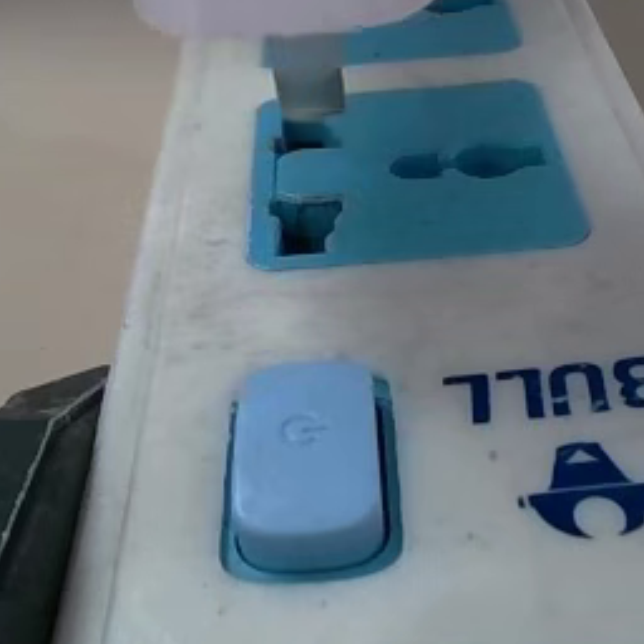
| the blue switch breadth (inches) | 0.4 |
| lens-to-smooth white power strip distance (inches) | 2.5 |
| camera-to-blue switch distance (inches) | 2.7 |
